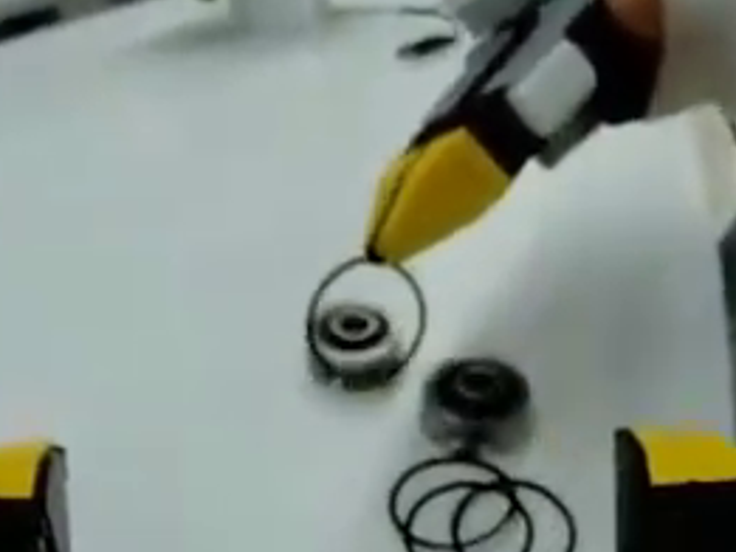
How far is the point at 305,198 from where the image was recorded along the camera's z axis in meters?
0.396

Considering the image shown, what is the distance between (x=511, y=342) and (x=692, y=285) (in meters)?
0.120

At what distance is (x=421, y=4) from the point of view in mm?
1020

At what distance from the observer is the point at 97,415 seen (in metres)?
0.233

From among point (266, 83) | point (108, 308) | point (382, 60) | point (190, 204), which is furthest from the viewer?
point (382, 60)

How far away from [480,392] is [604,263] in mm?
147

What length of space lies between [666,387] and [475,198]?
5.37 inches

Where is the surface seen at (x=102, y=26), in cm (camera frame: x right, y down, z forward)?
(-51.3, -46.8, 100.0)

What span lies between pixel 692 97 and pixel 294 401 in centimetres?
22.1

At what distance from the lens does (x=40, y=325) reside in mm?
279

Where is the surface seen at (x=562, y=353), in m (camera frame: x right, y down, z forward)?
(0.090, 0.038, 0.267)

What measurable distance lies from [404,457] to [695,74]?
20.2 cm

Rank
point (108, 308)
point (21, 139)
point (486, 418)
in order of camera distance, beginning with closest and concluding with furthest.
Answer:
point (486, 418)
point (108, 308)
point (21, 139)

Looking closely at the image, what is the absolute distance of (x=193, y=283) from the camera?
1.038 ft

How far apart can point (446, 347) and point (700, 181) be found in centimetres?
27.4

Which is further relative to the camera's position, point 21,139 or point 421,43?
point 421,43

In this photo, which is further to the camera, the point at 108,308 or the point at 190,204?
the point at 190,204

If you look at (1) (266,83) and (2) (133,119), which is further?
(1) (266,83)

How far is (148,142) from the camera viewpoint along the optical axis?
48.8 cm

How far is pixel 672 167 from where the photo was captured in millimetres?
430

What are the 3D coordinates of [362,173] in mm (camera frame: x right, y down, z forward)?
(-4, -74, 427)

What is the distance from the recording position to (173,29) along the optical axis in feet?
3.023

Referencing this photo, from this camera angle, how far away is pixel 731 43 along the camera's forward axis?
0.214 meters
